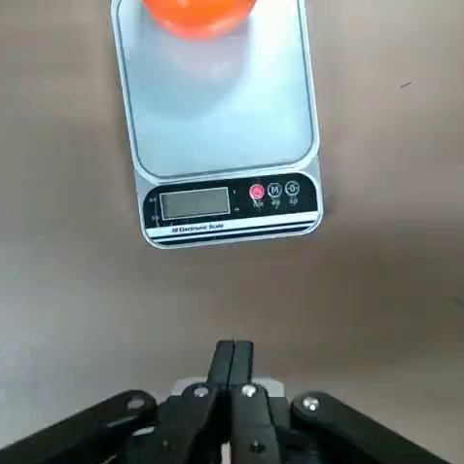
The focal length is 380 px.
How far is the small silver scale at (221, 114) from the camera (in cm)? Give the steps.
Physical size ≈ 14.3 cm
Edge pixels: (127, 126), (315, 105)
Apparent size = sqrt((315 - 127)^2 + (126 - 105)^2) = 189 px
Depth = focal length * physical size / apparent size = 380 * 14.3 / 189 = 28.8 cm
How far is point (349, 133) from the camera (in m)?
0.329
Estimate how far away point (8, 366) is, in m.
0.322
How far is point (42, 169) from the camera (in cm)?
31.2
